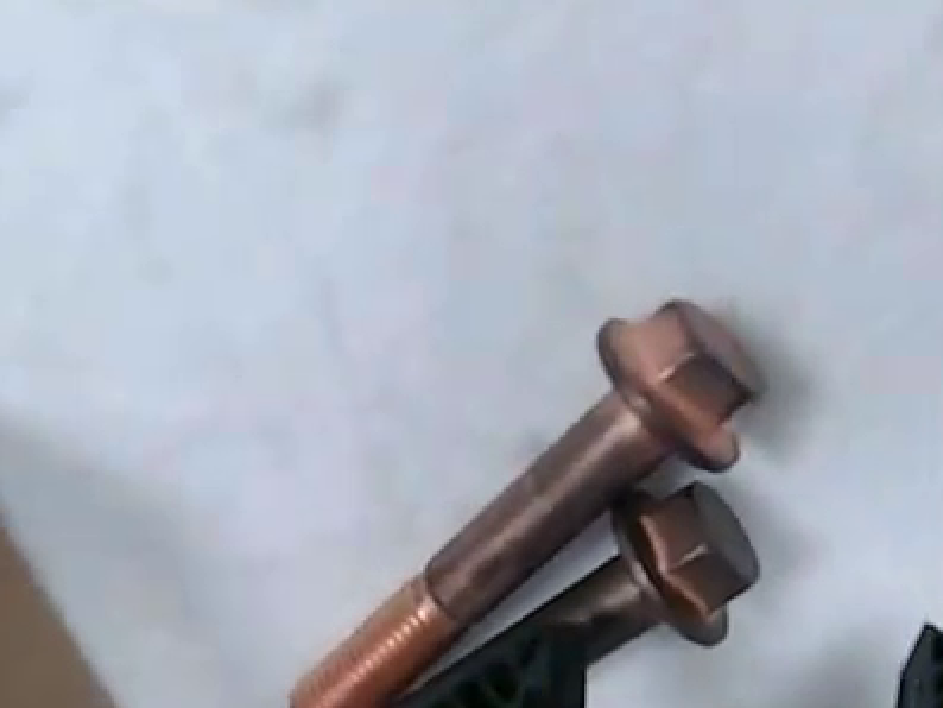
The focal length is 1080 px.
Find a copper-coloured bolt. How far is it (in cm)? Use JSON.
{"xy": [687, 561], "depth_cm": 12.0}
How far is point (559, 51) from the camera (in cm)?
10.9
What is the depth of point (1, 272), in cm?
11.7
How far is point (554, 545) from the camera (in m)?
0.124
